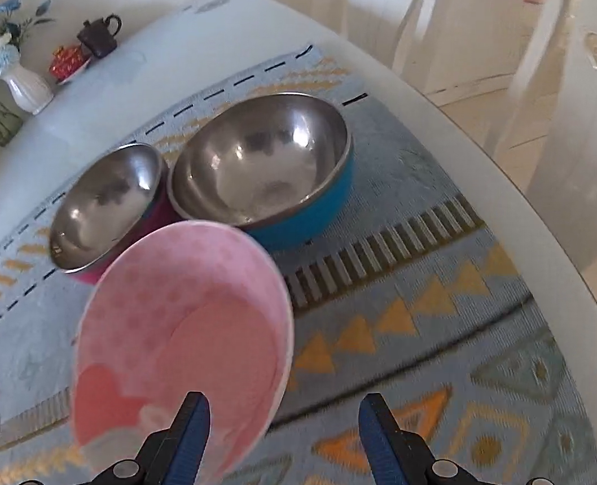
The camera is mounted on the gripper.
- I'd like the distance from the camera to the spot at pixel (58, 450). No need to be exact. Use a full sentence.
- The depth of the spot at pixel (58, 450) is 8 in.
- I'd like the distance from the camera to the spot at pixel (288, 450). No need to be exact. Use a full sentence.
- The depth of the spot at pixel (288, 450) is 7 in.
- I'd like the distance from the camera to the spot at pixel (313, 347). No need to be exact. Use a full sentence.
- The depth of the spot at pixel (313, 347) is 8 in.
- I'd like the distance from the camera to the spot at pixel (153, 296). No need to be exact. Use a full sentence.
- The depth of the spot at pixel (153, 296) is 8 in.
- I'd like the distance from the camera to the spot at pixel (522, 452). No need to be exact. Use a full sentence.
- The depth of the spot at pixel (522, 452) is 5 in.
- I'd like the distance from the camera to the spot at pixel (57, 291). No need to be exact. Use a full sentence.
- The depth of the spot at pixel (57, 291) is 11 in.
